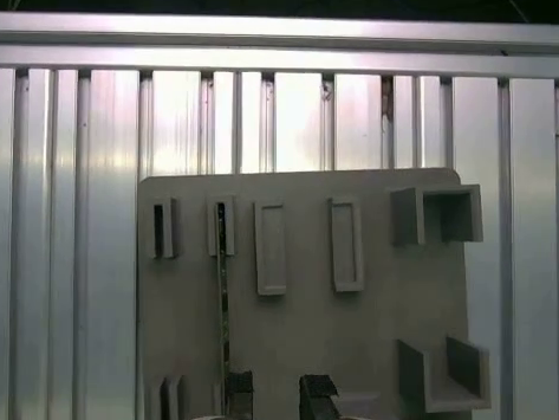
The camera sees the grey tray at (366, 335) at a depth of 299 millimetres.
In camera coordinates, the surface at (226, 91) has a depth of 304 millimetres.
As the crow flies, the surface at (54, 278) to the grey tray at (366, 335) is 200 millimetres.
